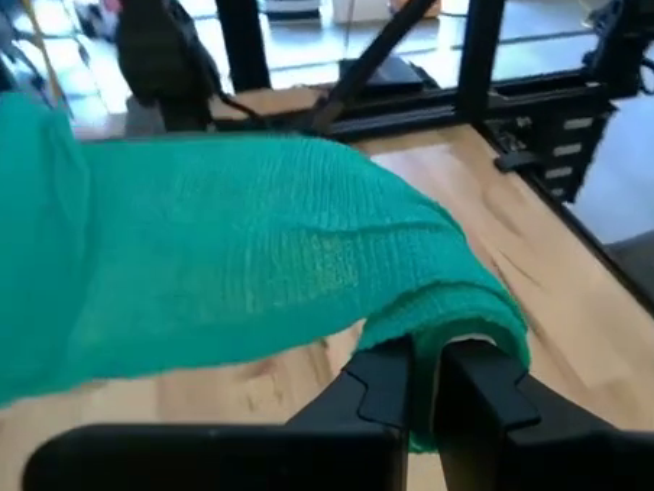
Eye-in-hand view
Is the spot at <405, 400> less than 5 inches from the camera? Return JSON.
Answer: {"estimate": true}
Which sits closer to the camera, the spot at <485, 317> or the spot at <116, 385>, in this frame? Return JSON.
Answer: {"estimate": "spot at <485, 317>"}
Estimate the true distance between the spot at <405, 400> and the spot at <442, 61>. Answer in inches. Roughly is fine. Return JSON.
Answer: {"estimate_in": 113}
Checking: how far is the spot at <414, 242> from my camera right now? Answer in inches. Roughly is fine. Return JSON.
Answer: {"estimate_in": 4}
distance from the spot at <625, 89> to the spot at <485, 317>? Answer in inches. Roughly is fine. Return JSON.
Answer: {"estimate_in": 30}
